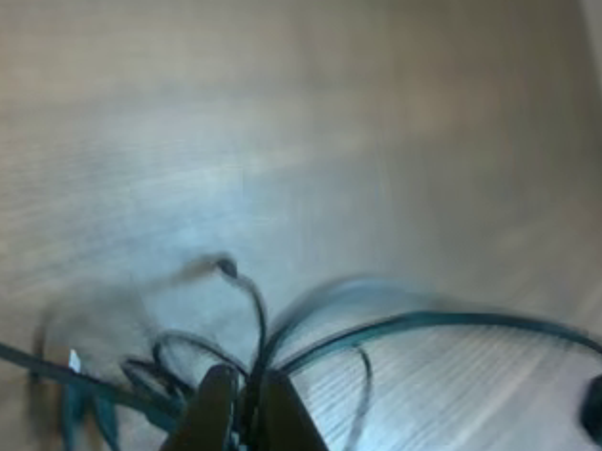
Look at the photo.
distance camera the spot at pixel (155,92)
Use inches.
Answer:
12.2 in
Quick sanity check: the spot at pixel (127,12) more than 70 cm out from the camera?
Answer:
no
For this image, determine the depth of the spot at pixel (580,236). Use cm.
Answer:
71.3 cm
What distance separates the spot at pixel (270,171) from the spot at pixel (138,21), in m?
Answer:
0.114 m
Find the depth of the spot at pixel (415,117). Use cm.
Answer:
49.0 cm
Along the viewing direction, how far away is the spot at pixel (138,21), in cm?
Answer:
30.6 cm
